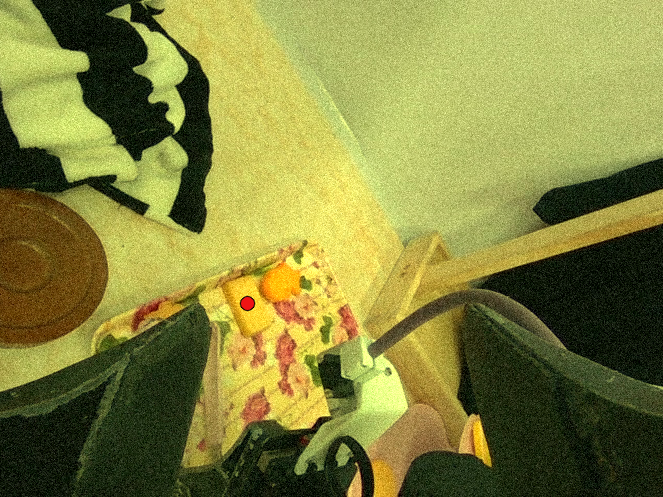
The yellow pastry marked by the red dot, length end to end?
0.056 metres

